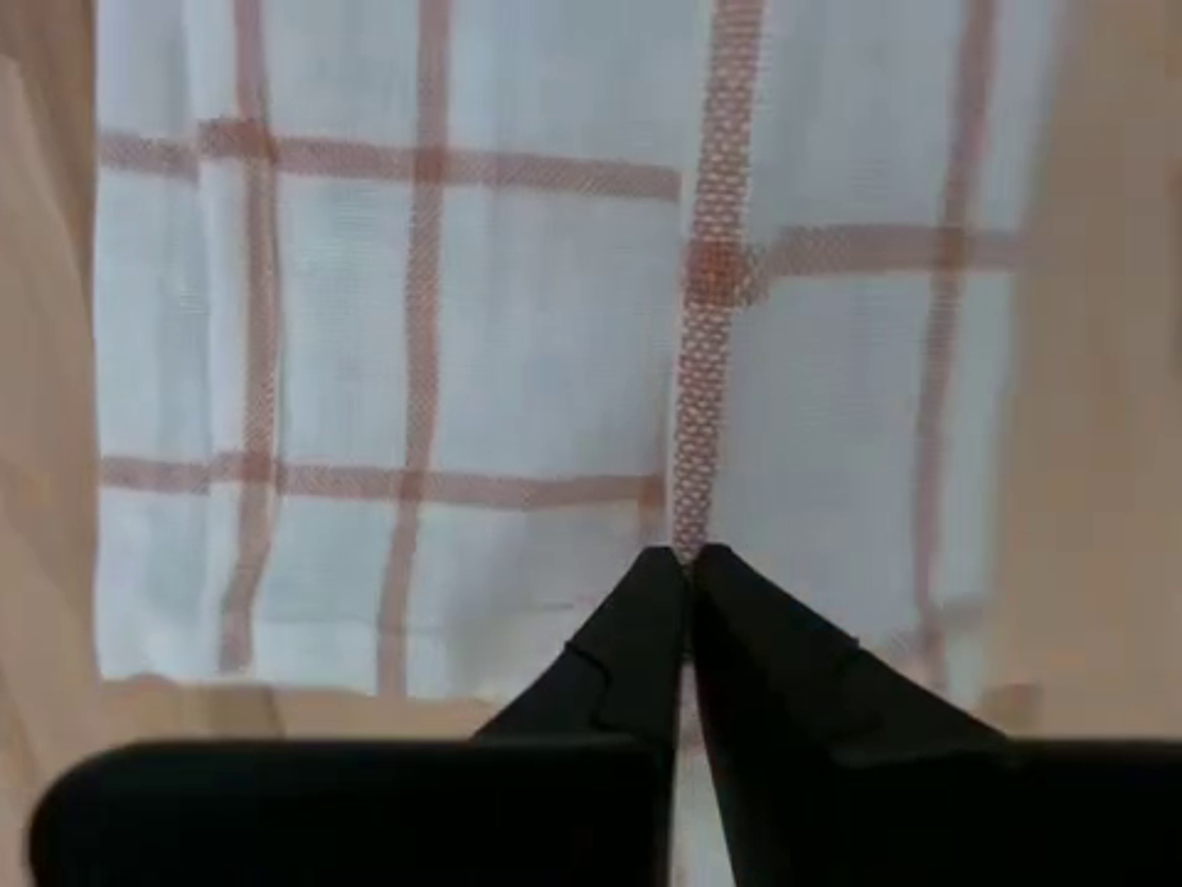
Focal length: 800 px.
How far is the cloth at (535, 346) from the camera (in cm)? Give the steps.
Actual span: about 19.2 cm
Edges: (96, 342), (1007, 351)
Span in the image = sqrt((1007 - 96)^2 + (351 - 342)^2) = 911 px
Depth = focal length * actual span / span in the image = 800 * 19.2 / 911 = 16.9 cm
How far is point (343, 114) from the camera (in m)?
0.153
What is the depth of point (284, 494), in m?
0.172
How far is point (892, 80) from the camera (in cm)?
15.2
